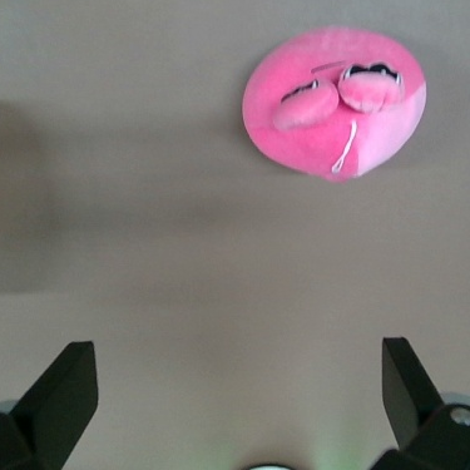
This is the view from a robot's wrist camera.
To get the toy at (335, 100) more centred, should the arm rotate the camera a bit right?
Answer: yes
Which side of centre would the toy at (335, 100) appear on in a copy of this photo wrongly mirrored left-to-right twice, left or right?
Answer: right
